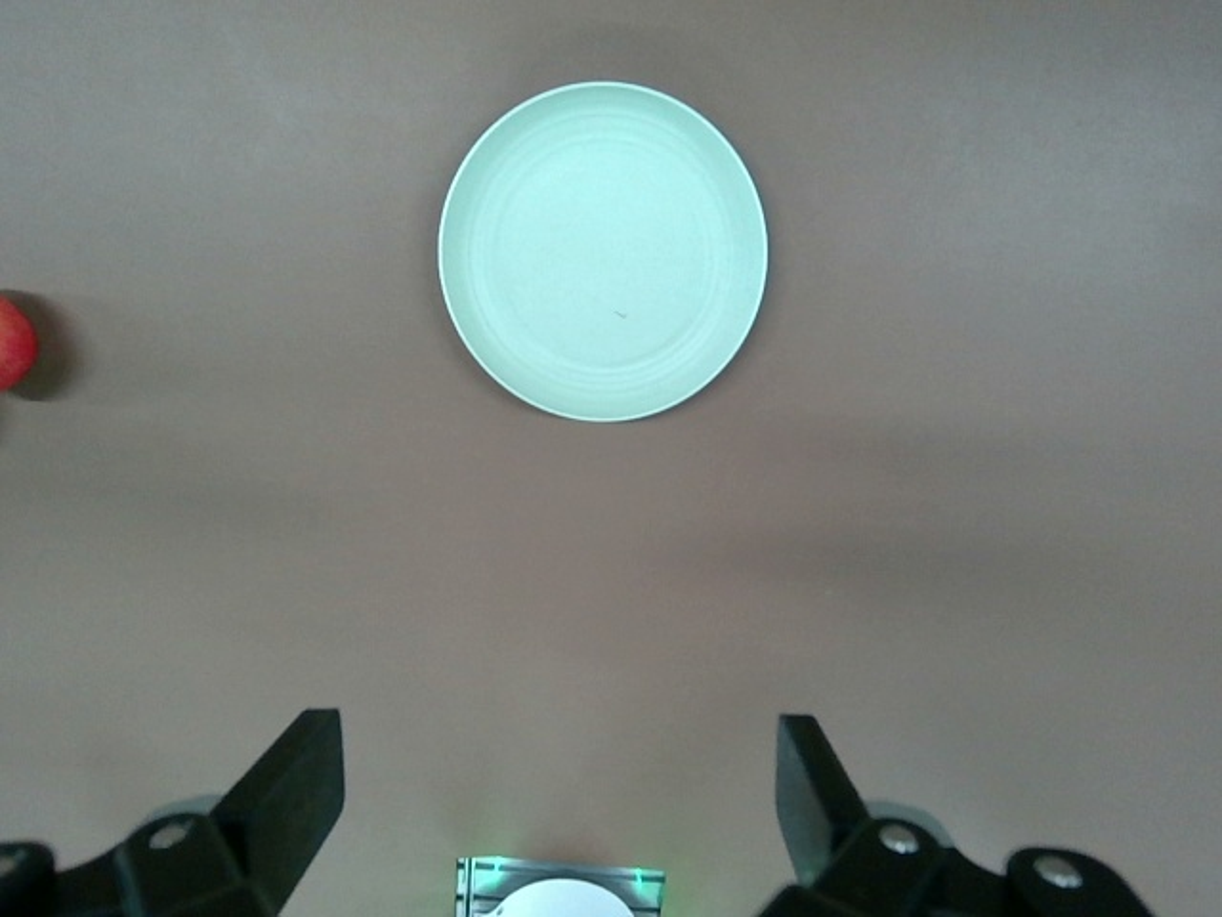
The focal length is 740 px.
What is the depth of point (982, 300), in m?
0.537
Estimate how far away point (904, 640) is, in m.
0.611
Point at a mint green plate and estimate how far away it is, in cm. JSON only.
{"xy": [604, 237], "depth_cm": 52.2}
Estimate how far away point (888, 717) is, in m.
0.631
